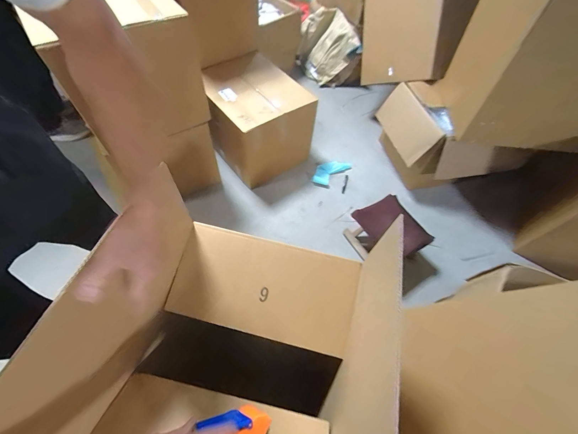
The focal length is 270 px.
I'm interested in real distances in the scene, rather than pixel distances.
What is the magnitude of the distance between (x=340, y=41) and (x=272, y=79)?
100.4cm

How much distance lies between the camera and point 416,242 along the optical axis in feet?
4.095

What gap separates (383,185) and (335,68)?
132.4 centimetres

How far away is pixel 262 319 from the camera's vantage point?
23.59 inches

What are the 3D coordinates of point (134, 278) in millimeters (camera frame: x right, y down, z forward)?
(-213, 84, 369)

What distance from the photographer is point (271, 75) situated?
56.31 inches

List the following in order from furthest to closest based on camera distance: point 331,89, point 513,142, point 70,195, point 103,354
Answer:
point 331,89 > point 513,142 > point 70,195 > point 103,354

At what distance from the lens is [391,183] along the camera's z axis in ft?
5.289

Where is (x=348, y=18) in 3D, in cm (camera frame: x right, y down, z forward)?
(46.0, -152.3, 205.8)

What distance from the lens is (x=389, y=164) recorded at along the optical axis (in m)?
1.778

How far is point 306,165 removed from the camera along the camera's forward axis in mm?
1615

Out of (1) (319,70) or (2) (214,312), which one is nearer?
(2) (214,312)

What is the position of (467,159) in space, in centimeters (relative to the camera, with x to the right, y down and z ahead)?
(81.2, -26.0, 122.2)

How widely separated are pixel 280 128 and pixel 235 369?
1.034m

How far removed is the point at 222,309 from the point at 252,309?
0.069 metres

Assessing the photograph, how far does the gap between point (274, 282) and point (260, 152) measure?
93.9cm

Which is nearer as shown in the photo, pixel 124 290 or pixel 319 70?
pixel 124 290

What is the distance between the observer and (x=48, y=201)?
492 mm

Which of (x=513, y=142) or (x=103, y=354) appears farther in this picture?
(x=513, y=142)

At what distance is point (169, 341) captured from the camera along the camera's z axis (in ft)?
1.926

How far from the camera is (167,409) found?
1.703 feet

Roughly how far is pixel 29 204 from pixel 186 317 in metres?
0.364

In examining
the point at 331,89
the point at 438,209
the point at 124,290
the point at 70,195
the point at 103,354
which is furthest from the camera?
the point at 331,89
